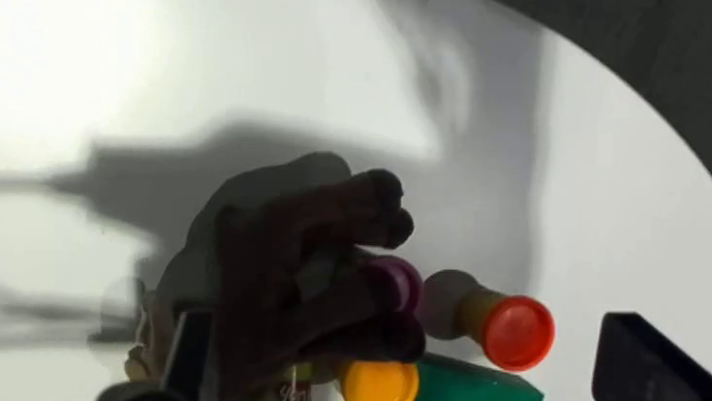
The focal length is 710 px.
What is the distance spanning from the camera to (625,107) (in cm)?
53.4

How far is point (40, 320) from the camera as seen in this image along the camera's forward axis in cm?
42.7

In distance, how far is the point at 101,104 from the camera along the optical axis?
42.3 cm

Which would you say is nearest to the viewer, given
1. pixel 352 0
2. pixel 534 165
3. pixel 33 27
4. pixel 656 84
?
pixel 33 27

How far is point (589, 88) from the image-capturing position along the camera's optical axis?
0.523 m

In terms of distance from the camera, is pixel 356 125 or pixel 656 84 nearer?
pixel 356 125

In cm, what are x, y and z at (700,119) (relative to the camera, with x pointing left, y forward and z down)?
(-71.1, 158.7, -16.6)

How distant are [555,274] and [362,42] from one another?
0.224m

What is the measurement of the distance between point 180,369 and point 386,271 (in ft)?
1.027

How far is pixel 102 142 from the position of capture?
0.425 meters

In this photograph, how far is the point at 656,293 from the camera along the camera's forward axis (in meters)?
0.572

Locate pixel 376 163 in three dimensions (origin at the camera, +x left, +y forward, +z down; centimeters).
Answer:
(-1.3, 48.4, -2.5)

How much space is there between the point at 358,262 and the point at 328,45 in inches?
5.54

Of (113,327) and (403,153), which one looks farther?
(403,153)

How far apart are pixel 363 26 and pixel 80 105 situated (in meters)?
0.186

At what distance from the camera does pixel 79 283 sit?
0.431 meters

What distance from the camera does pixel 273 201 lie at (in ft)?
1.446

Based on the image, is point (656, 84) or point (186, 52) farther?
point (656, 84)

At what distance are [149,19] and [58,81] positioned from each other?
2.62 inches

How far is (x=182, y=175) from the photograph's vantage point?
444 mm

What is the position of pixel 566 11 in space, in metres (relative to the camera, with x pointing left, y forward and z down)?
(-0.399, 1.448, -0.363)

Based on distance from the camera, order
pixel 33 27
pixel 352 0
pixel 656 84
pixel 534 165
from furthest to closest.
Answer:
1. pixel 656 84
2. pixel 534 165
3. pixel 352 0
4. pixel 33 27

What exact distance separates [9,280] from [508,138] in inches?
13.54
